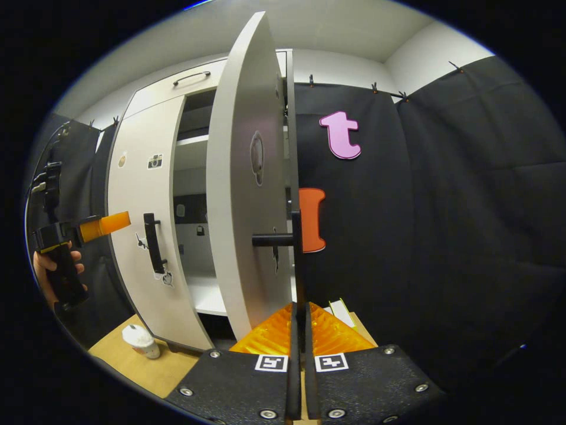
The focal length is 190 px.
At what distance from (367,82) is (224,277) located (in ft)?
4.618

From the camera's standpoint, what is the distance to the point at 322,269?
0.801 meters

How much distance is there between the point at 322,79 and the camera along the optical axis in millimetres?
877

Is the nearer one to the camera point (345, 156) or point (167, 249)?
point (167, 249)

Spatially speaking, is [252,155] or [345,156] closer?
[252,155]

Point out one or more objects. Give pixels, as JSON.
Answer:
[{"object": "wooden floor", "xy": [155, 366]}, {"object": "white cup", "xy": [141, 341]}]

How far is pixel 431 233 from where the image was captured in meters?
0.681

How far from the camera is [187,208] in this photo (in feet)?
2.033

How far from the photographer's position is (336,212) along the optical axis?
0.801 meters

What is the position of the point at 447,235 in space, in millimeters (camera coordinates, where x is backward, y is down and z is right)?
(-593, 112, 719)

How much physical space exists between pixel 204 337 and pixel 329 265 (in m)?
0.617

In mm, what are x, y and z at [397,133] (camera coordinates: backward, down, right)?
(-783, -481, 593)

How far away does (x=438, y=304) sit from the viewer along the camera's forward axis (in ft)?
1.862

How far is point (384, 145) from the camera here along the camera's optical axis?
2.594ft

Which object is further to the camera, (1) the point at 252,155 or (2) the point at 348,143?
(2) the point at 348,143

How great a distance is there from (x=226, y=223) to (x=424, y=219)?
3.034 ft

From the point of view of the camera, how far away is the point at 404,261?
2.549 feet

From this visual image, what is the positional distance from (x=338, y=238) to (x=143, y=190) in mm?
745
